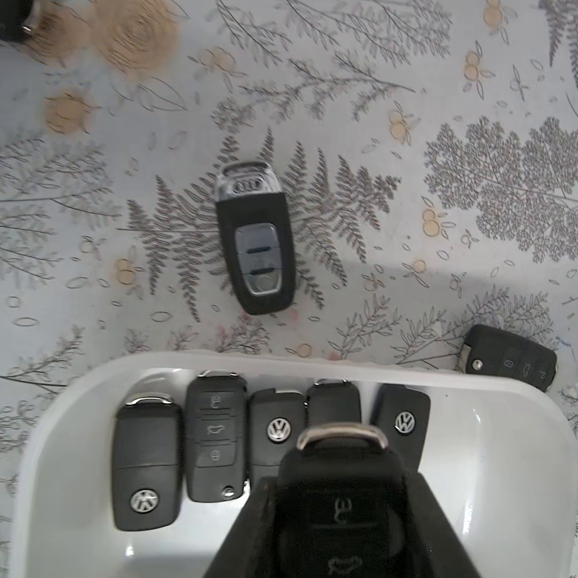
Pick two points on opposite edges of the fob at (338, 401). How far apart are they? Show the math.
Real span ~ 3.0 cm
Edges: (307, 405), (359, 400)
Apparent span = sqrt((359 - 307)**2 + (405 - 400)**2) = 52 px
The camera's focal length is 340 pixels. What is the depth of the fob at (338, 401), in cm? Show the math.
Depth = focal length * real span / apparent span = 340 * 3.0 / 52 = 19.6 cm
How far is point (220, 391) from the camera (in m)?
0.180
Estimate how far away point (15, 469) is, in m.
0.181
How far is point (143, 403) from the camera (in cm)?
17.7
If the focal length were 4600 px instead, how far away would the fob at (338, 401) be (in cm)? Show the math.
Depth = focal length * real span / apparent span = 4600 * 3.0 / 52 = 265.4 cm
